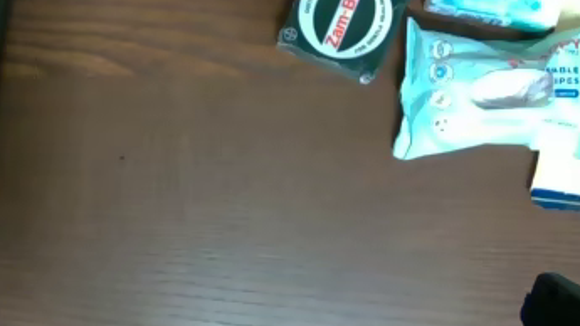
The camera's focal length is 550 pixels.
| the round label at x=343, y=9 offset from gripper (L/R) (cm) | 5 right |
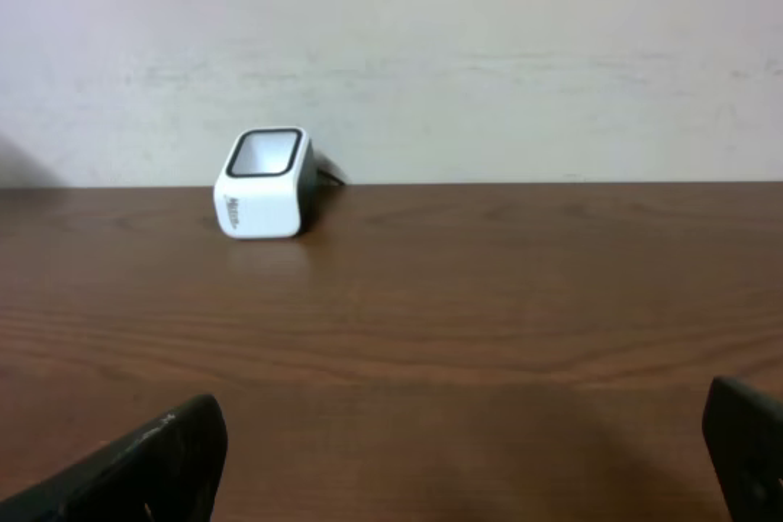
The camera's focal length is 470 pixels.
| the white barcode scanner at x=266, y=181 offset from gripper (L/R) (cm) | 19 left |
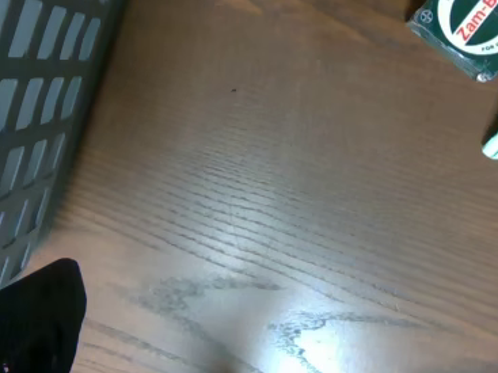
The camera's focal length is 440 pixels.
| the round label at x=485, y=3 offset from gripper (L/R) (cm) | 12 right |
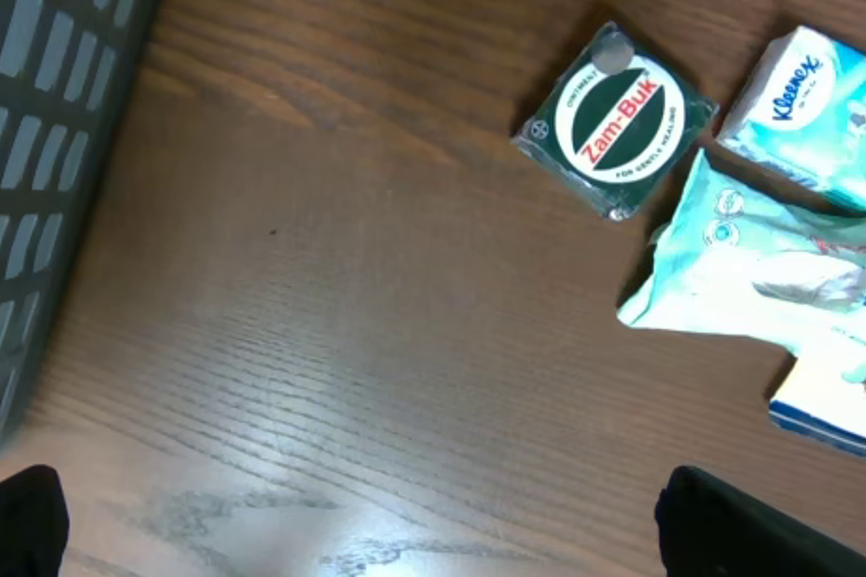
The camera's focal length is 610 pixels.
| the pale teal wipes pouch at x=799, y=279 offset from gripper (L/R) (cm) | 19 right |
